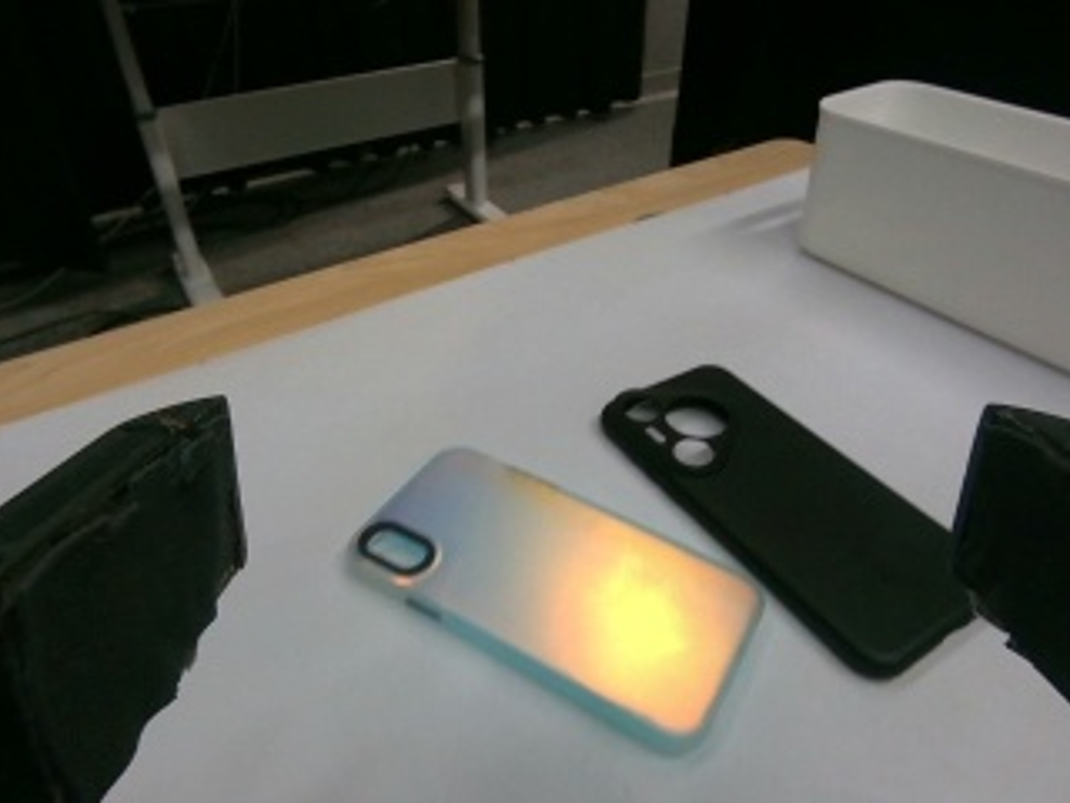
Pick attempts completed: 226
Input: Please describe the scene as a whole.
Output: An iridescent phone case with a light blue edge and a black phone case lie side by side on a white surface with a wooden border, and a white open container stands to the right. Dark gripper fingers are visible at the left and right edges of the view. Behind the table are a pale metal frame and dark curtains.
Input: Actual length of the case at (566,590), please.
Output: 14.5 centimetres
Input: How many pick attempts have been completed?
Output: 226 pick attempts
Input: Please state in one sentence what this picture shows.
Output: The picture shows two phone cases, one iridescent and one black, lying on a white-covered table between two dark gripper fingers.
